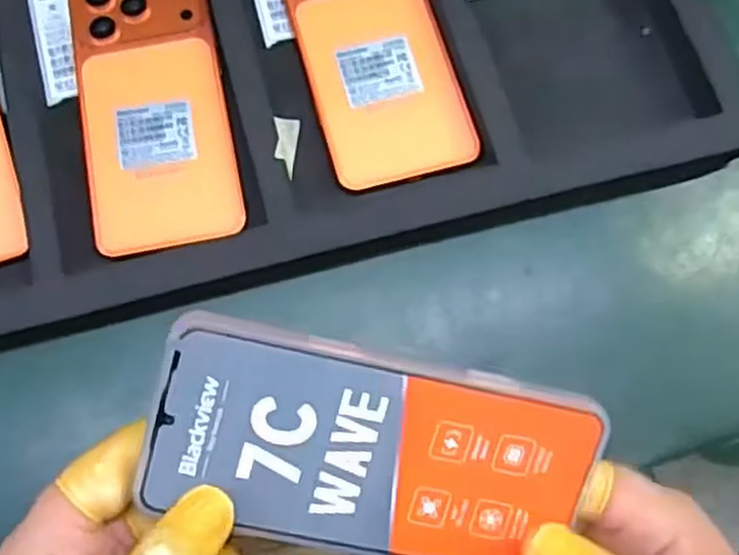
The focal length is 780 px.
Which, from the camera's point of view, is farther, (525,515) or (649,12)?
(649,12)

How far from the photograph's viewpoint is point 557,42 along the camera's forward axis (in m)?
0.428

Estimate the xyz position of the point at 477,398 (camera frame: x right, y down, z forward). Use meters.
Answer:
(0.038, 0.043, 0.292)

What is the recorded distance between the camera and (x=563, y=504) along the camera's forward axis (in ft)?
1.016

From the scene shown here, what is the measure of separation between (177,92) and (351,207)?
4.36 inches

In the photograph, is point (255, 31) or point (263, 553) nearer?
point (263, 553)

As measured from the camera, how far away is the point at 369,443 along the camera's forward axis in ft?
0.951

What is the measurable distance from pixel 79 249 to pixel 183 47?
12.4 cm

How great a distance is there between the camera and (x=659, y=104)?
1.359 feet

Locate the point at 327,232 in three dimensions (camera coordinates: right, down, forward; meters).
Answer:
(-0.021, -0.023, 0.383)

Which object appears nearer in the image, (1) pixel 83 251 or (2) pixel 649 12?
(1) pixel 83 251

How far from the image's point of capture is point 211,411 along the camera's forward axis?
275 mm

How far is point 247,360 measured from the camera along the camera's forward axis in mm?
274

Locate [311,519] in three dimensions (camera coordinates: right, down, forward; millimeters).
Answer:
(-22, 88, 295)

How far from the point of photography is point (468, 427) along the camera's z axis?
0.966 feet

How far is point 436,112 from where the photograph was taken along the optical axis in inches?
15.94

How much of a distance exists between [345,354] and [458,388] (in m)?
0.043

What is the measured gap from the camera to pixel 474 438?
0.973ft

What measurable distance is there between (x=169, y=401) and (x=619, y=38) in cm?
31.6

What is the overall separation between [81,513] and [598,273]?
0.886 feet

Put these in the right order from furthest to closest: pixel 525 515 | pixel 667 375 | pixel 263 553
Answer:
1. pixel 667 375
2. pixel 263 553
3. pixel 525 515

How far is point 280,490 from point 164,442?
0.152ft

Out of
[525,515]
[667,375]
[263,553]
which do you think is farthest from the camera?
[667,375]
